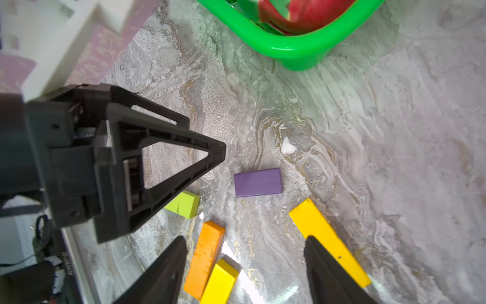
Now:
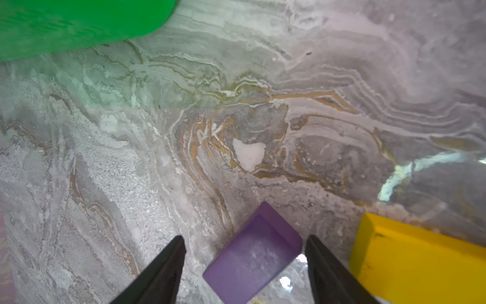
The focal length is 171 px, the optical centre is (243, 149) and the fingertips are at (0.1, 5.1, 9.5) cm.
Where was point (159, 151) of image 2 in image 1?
[249, 113]
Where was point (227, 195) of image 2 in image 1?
[265, 154]
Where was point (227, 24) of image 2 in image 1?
[318, 96]
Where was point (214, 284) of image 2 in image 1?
[235, 181]
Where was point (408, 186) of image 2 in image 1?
[332, 201]
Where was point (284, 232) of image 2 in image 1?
[280, 182]
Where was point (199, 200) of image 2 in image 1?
[251, 146]
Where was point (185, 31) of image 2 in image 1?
[301, 81]
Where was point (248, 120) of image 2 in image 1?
[297, 135]
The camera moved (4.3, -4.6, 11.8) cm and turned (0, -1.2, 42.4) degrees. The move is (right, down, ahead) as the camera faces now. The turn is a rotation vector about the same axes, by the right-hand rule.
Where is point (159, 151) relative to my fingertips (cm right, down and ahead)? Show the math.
Match in image 1: (249, 113)
Lens distortion: small
Corrected for the turn = (249, 113) rotated by (0, 1.2, -42.4) degrees = (226, 117)
Disparity in x = 226 - 159 = 67 px
Pixels from centre = 226 - 243 = -17 px
Depth = (focal length × move right - pixels from centre × move ahead) / disparity = (171 × 4.3 - (-17) × 11.8) / 67 = (735.3 - (-200.6)) / 67 = 935.9 / 67 = 14.0 cm
Right of the camera = (x - centre x) × depth / focal length = (159 - 243) × 14.0 / 171 = -6.9 cm
Down from the camera = (y - centre y) × depth / focal length = (151 - 149) × 14.0 / 171 = 0.2 cm
Offset = (right, down, depth) - fingertips = (-6.9, 0.2, 14.0) - (0.1, 5.1, 9.5) = (-7.0, -4.9, 4.5) cm
Between the fingers? no
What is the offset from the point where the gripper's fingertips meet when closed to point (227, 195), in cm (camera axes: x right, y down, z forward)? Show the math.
Match in image 1: (265, 154)
Lens distortion: small
Corrected for the turn = (265, 154) rotated by (0, 1.2, -42.4) degrees = (266, 137)
Disparity in y = 137 - 195 = -58 px
Pixels from centre = 137 - 149 = -12 px
Depth = (focal length × move down - pixels from centre × move ahead) / disparity = (171 × (-4.6) - (-12) × 11.8) / (-58) = (-786.6 - (-141.6)) / (-58) = -645 / (-58) = 11.1 cm
Right of the camera ≈ -1.0 cm
Down from the camera ≈ 2.8 cm
Offset = (right, down, depth) - fingertips = (-1.0, 2.8, 11.1) - (0.1, 5.1, 9.5) = (-1.1, -2.3, 1.6) cm
Between the fingers? no
